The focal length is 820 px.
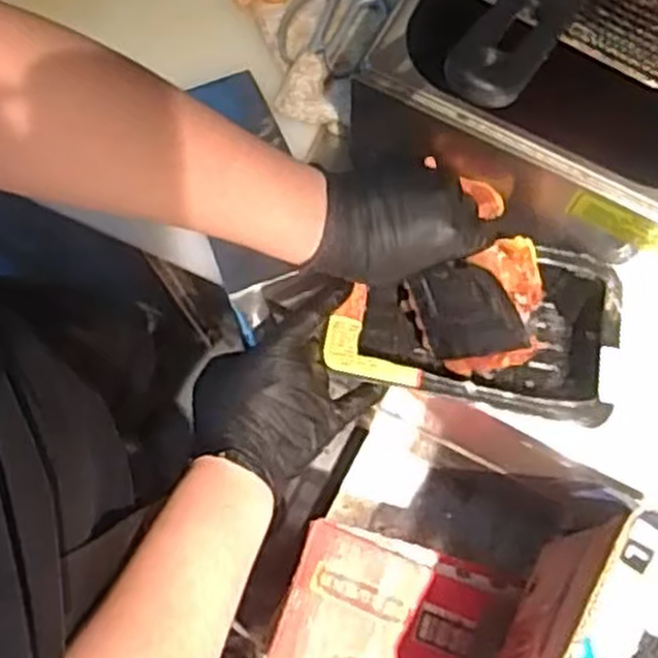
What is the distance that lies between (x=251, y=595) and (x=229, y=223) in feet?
3.28

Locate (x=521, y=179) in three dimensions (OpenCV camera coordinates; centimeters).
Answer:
(14.8, -11.8, 62.2)

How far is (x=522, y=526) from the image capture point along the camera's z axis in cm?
120.9

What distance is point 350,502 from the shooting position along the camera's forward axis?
1266 millimetres

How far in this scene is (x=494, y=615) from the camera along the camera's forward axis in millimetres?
976

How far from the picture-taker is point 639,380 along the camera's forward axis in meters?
0.68

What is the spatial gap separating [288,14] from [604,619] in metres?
0.57

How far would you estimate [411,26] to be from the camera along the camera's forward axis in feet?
1.84

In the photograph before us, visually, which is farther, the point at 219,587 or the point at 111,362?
the point at 111,362

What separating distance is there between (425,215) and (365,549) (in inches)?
23.16

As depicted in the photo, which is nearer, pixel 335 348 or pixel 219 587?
pixel 219 587

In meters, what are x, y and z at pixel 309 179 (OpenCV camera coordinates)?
(-0.012, -0.093, 0.489)

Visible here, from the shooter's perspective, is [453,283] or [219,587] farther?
[453,283]

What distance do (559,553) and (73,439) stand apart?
60.9 centimetres

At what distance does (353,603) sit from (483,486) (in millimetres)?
338

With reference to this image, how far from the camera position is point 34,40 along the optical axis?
0.35 metres

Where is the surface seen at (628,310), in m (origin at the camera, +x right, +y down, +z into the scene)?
(0.246, -0.021, 0.690)

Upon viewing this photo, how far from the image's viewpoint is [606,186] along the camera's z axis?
540 millimetres

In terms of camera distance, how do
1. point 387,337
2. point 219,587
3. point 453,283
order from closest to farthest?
1. point 219,587
2. point 453,283
3. point 387,337

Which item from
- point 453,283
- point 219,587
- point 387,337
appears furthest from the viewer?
point 387,337

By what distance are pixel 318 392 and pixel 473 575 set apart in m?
0.51

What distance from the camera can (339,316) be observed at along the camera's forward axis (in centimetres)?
62.2

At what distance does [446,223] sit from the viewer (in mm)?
515
